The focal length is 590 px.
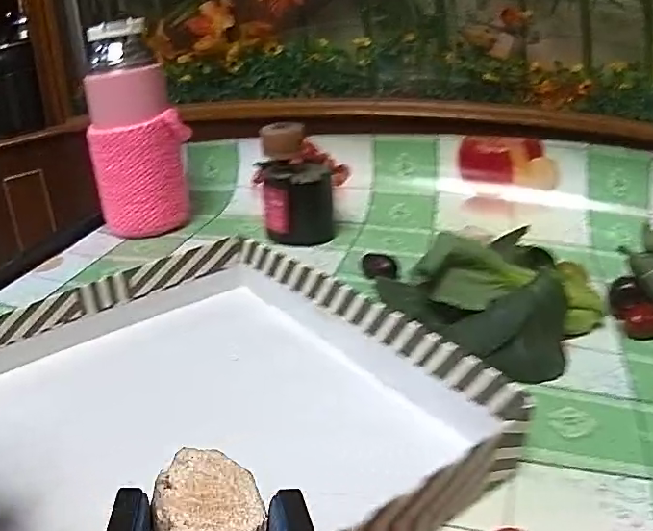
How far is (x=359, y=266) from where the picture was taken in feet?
1.412

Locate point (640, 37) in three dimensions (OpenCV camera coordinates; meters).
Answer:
(0.706, -0.513, 1.110)

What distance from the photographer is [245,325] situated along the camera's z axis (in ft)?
1.127

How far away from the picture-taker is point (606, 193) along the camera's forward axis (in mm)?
478

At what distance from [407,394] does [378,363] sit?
24 millimetres

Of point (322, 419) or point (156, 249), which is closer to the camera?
point (322, 419)

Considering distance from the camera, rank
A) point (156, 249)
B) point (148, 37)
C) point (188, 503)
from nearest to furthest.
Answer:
point (188, 503) < point (156, 249) < point (148, 37)

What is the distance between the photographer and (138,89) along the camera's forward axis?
0.456 metres

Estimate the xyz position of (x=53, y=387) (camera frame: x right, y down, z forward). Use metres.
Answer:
(-0.146, 0.064, 0.289)

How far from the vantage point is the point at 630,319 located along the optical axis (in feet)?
1.101

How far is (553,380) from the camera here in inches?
11.69

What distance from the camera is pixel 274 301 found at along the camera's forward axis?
36.0cm

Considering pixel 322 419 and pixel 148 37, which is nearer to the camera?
pixel 322 419

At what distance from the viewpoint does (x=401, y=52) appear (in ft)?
4.016

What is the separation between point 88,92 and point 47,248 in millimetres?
140

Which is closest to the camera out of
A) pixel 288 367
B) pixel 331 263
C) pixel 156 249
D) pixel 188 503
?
pixel 188 503

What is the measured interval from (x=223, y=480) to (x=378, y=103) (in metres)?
1.132

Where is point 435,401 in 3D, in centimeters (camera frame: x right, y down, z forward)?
(5.0, 5.9, 25.9)

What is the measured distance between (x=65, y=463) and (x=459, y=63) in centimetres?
117.2

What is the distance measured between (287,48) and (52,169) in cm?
64.0

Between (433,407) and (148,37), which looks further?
(148,37)

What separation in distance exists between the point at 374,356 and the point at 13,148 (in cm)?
129.4

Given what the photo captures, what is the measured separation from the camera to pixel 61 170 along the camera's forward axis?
1.353 m
